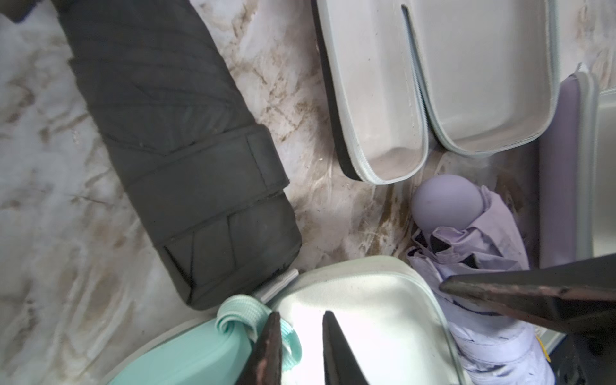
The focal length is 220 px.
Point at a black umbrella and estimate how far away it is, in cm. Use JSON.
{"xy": [186, 159], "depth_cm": 8.9}
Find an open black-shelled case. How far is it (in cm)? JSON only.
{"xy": [376, 100], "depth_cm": 15.9}
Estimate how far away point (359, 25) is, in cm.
15.4
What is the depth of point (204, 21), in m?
0.123
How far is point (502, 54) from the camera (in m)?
0.156
